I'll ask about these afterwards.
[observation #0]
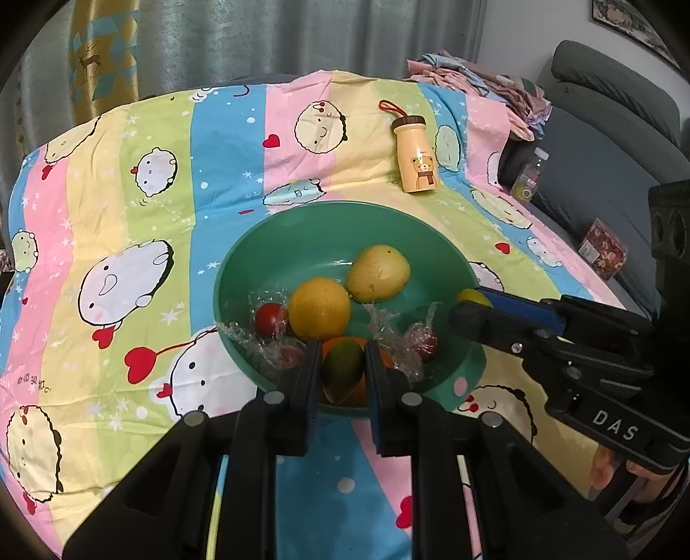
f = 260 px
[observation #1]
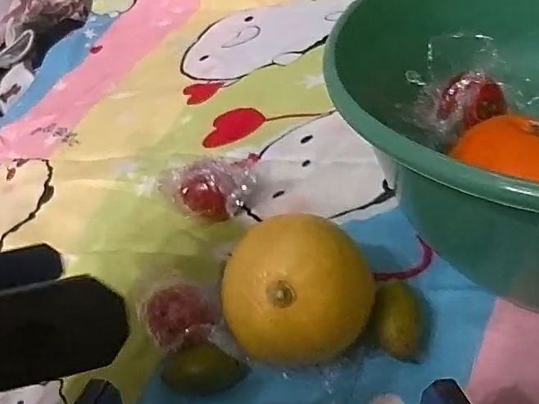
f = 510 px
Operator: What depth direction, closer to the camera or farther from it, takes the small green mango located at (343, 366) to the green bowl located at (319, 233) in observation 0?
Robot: farther
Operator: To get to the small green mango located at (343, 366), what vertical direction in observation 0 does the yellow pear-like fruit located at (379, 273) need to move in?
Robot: down
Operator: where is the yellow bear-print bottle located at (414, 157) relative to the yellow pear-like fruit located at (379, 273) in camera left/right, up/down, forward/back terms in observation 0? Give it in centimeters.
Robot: right: 8.6, up: 20.5, forward: 16.4
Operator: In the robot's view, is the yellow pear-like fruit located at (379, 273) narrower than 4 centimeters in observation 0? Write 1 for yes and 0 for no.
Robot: 0
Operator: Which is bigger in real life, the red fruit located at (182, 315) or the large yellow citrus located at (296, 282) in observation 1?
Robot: large yellow citrus
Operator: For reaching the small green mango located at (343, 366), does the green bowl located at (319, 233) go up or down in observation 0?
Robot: down
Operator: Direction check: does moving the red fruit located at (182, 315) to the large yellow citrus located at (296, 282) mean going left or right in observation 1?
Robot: right
